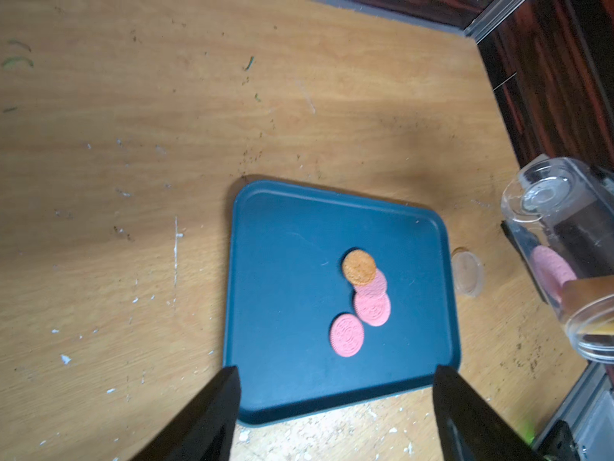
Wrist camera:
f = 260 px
With the gripper as reference, the blue tray at 296,228 sits to the left.
From the end effector fingertips to the pink disc at 347,329 it is 207mm.
The approach-axis offset between the TCP and the tan round at 357,266 is 198mm.
Depth-wise, along the approach, the blue tray at 296,228 lies in front of the fingers by 205mm.
